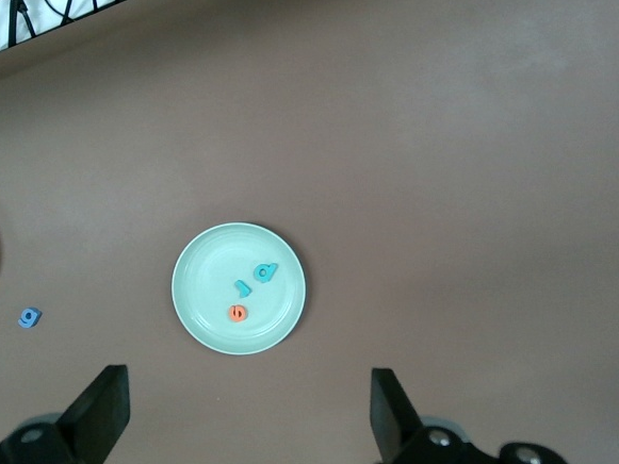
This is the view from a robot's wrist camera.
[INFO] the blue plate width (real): 20 cm.
